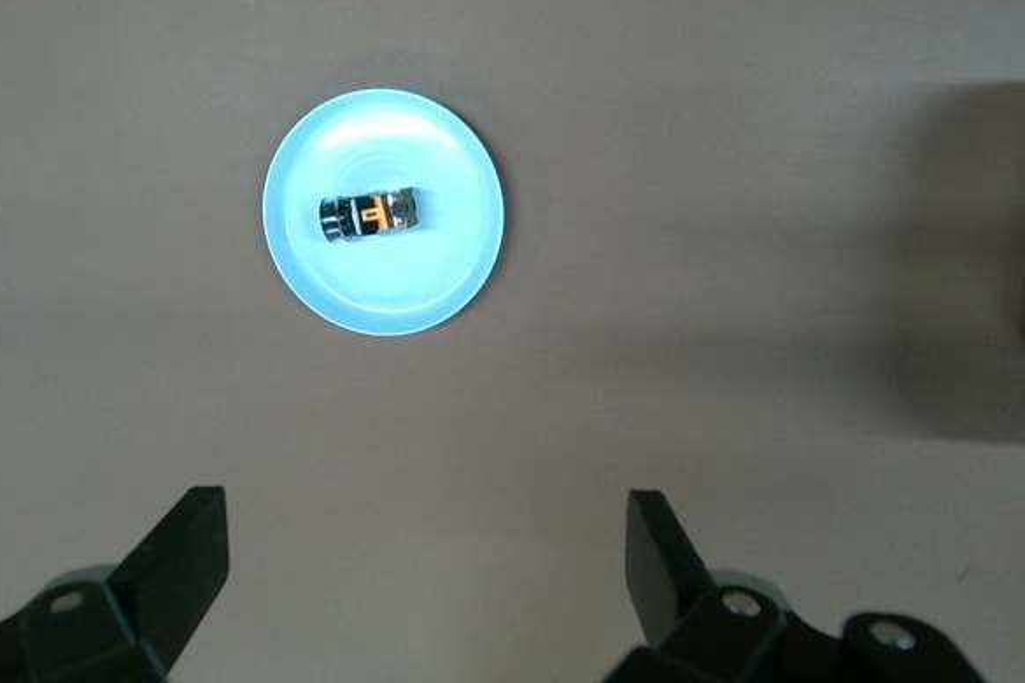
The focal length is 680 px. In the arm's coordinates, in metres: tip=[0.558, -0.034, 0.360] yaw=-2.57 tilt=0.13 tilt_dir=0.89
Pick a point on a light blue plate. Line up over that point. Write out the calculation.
Light blue plate: pixel (377, 298)
Spot straight below the gripper: (516, 289)
Offset right in the picture ≈ -0.107 m
Offset up in the picture ≈ -0.006 m
Picture right, in the arm's axes = (cos(yaw), sin(yaw)) = (cos(-2.57), sin(-2.57)) = (-0.841, -0.541)
Picture up, in the arm's axes = (-sin(yaw), cos(yaw)) = (0.541, -0.841)
Move = offset right × picture right + offset up × picture up = -0.107 × (-0.841, -0.541) + (-0.006) × (0.541, -0.841) = (0.087, 0.063) m
Goal = tip + move = (0.558, -0.034) + (0.087, 0.063) = (0.645, 0.029) m
Distance to move = √(0.087² + 0.063²) = 0.107 m
Lined up to begin with (within 0.02 m)? 0.107 ≥ 0.02, so no
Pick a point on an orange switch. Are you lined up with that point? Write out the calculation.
Orange switch: pixel (370, 216)
Spot straight below the gripper: (516, 289)
Offset right in the picture ≈ -0.102 m
Offset up in the picture ≈ 0.060 m
Picture right, in the arm's axes = (cos(yaw), sin(yaw)) = (cos(-2.57), sin(-2.57)) = (-0.841, -0.541)
Picture up, in the arm's axes = (-sin(yaw), cos(yaw)) = (0.541, -0.841)
Move = offset right × picture right + offset up × picture up = -0.102 × (-0.841, -0.541) + 0.060 × (0.541, -0.841) = (0.118, 0.005) m
Goal = tip + move = (0.558, -0.034) + (0.118, 0.005) = (0.676, -0.029) m
Distance to move = √(0.118² + 0.005²) = 0.118 m
Lined up (within 0.02 m)? 0.118 ≥ 0.02, so no
